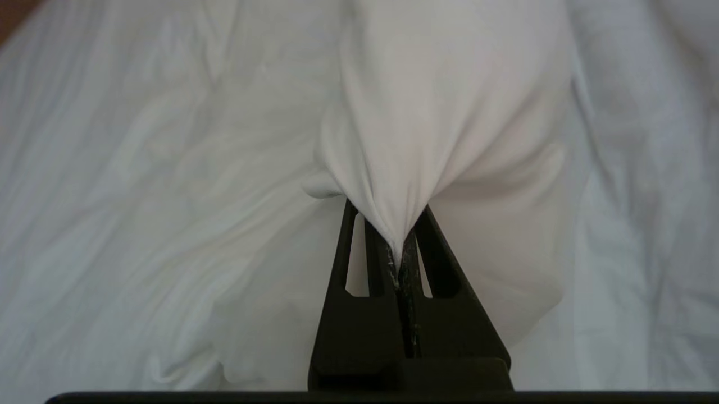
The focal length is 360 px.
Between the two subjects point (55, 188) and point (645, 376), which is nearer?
point (645, 376)

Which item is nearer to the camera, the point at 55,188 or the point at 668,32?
the point at 668,32

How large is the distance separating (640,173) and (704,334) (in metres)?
0.148

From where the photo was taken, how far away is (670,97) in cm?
33.8

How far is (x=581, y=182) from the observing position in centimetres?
41.6

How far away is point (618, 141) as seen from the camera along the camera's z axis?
37.6 cm

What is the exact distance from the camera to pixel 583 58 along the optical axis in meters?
0.430

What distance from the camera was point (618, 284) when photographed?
1.160 feet

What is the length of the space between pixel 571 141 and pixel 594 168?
0.132 feet

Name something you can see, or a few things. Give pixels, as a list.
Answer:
- duvet (405, 169)

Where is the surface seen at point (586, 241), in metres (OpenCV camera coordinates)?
(0.246, 0.039, 0.386)

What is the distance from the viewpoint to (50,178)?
0.653 meters

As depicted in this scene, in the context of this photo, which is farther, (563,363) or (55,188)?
(55,188)

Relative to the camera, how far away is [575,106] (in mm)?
431

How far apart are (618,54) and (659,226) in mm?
195

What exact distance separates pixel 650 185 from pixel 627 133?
0.063m

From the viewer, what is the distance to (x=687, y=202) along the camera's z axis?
0.307m

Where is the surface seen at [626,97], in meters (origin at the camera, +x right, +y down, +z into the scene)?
(0.281, -0.113, 0.372)
